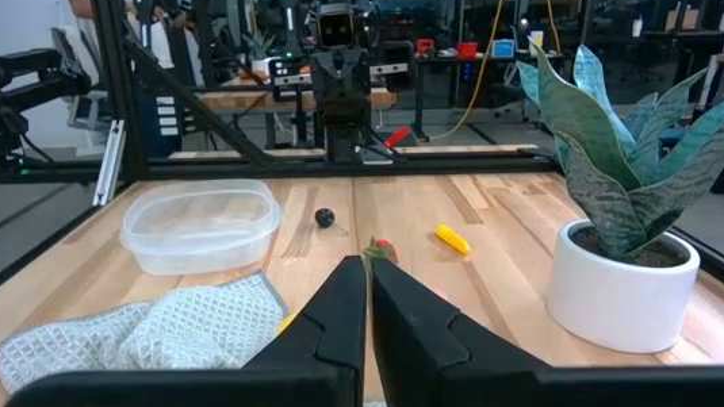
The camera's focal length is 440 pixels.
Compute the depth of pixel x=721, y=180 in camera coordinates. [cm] Maybe 309.0cm.
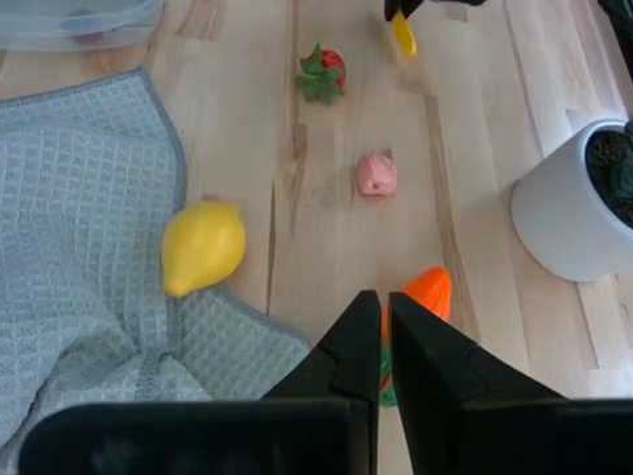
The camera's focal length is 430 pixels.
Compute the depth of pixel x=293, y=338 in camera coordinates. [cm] Maybe 24.5cm.
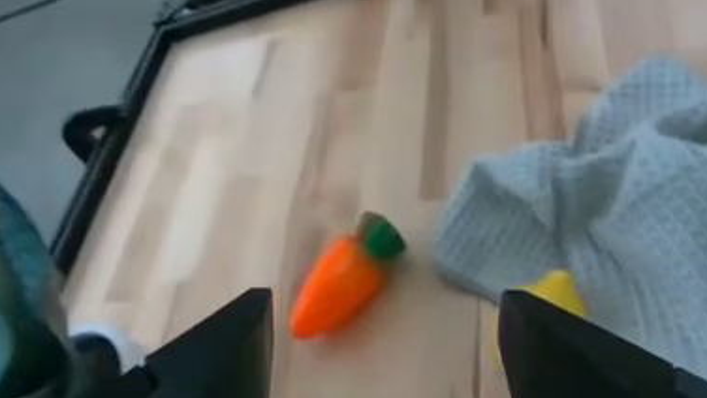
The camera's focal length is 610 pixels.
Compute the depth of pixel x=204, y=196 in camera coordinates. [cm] Maybe 51.8cm.
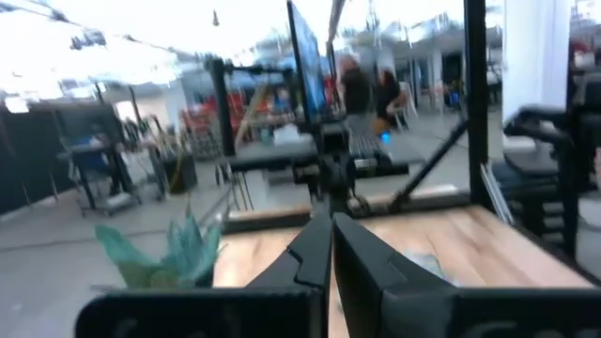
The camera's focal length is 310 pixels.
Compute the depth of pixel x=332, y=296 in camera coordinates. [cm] Maybe 48.3cm.
